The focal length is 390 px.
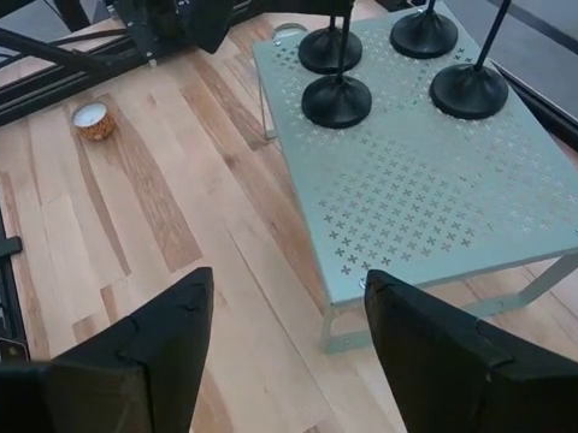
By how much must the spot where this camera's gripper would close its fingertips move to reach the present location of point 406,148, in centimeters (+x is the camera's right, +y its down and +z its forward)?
(10.5, -8.1, 25.6)

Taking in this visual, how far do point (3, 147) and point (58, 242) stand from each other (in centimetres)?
23.7

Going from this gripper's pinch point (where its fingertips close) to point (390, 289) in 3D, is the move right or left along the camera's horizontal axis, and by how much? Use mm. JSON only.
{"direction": "right", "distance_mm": 23}

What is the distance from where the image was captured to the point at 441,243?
316mm

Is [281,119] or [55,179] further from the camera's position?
[55,179]

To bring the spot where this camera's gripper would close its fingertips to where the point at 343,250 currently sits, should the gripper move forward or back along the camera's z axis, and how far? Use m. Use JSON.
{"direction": "forward", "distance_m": 0.206}

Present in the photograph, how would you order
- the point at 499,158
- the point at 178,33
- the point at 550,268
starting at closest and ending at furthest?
1. the point at 499,158
2. the point at 550,268
3. the point at 178,33

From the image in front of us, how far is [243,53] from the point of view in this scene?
2.235 ft

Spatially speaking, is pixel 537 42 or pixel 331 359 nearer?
pixel 331 359

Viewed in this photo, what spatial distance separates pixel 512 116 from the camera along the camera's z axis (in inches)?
14.82

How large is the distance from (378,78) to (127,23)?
21.35 inches

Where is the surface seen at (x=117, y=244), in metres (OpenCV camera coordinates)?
(-0.229, 0.038, 0.500)

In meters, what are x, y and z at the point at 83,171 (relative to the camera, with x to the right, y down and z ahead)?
(-0.313, -0.069, 0.566)

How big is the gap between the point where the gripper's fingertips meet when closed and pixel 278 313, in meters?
0.349

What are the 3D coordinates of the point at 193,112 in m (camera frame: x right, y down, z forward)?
(-0.155, -0.167, 0.615)

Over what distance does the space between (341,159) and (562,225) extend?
179mm

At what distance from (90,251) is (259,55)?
1.080 feet

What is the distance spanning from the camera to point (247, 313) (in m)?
0.447

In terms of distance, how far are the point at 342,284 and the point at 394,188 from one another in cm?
10.2

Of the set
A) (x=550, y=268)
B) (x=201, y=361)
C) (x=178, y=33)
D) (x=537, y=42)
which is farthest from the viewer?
(x=537, y=42)

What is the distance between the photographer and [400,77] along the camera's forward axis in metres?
0.412

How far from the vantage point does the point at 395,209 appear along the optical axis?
334 mm

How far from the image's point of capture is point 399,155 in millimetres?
363

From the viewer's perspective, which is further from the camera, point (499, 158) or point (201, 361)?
point (499, 158)

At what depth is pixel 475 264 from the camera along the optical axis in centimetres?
30.6

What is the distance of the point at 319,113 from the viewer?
1.248ft

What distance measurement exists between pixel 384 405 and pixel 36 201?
533 mm
